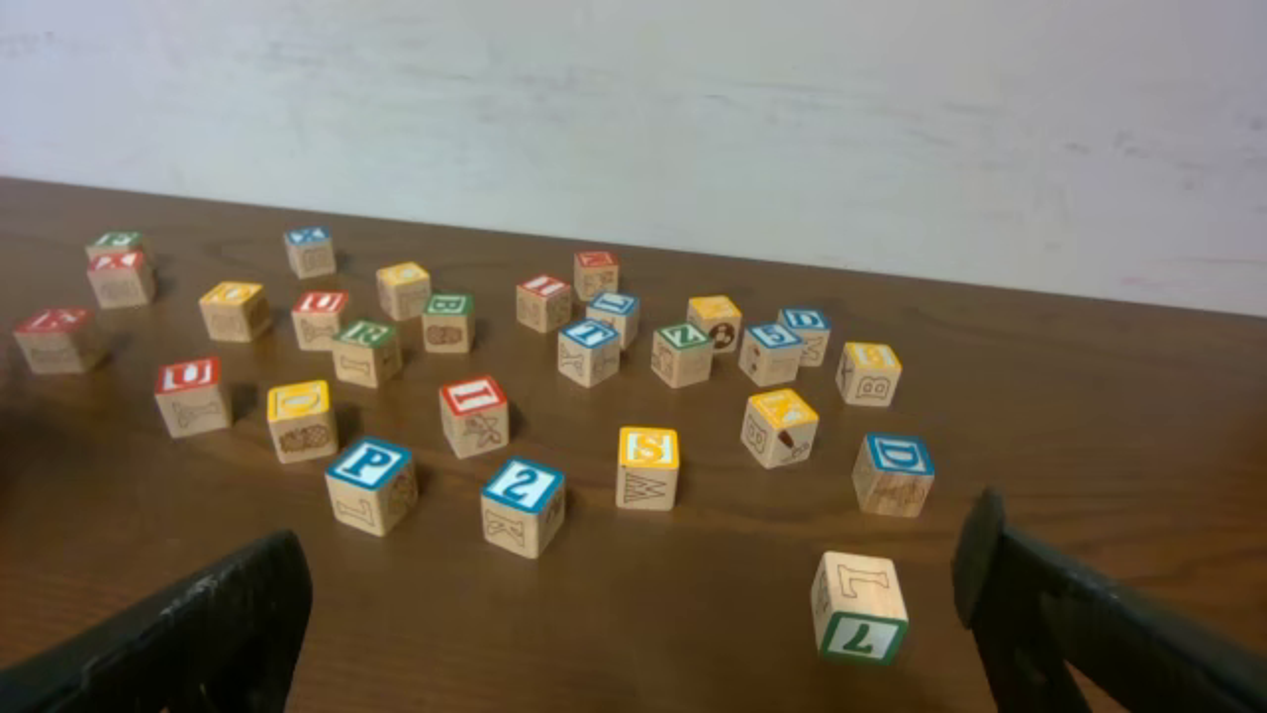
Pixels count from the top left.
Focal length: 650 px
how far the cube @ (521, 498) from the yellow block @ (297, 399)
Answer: Somewhere around 14.3 cm.
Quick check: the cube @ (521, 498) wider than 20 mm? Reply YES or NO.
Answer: YES
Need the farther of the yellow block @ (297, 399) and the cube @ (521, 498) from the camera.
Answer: The yellow block lies farther out.
